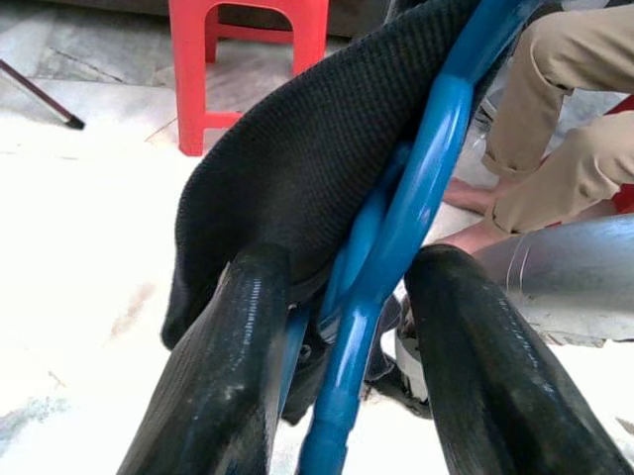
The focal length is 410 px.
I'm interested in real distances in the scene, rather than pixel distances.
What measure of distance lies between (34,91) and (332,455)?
41.77 inches

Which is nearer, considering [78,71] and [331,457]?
[331,457]

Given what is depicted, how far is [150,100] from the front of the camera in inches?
40.66

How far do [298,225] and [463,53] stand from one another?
5.3 centimetres

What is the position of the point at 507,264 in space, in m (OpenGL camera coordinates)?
(0.158, -0.022, -0.335)

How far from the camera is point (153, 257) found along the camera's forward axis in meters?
0.856

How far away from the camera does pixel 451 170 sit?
2.97 inches

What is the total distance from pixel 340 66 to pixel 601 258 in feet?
0.850

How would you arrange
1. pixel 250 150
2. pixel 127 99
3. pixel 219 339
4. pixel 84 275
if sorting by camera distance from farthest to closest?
1. pixel 127 99
2. pixel 84 275
3. pixel 250 150
4. pixel 219 339

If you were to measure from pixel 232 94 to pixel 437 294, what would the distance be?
45.42 inches

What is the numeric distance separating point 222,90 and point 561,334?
1052 mm

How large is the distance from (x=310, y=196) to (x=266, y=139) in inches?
0.66

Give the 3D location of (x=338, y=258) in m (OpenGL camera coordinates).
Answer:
(0.005, -0.005, -0.097)

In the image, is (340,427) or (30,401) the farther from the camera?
(30,401)

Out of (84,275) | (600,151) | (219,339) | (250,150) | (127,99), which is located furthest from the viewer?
(127,99)

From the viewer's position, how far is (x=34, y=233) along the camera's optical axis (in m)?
0.849

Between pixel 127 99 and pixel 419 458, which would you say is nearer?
pixel 419 458

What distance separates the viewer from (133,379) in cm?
74.6

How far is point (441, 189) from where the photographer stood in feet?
0.249

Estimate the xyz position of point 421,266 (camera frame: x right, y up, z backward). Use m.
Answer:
(0.022, -0.006, -0.088)

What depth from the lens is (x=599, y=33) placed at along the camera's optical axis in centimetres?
72.6

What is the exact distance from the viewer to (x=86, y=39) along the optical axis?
1094 millimetres

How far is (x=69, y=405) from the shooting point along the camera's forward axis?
0.716 metres
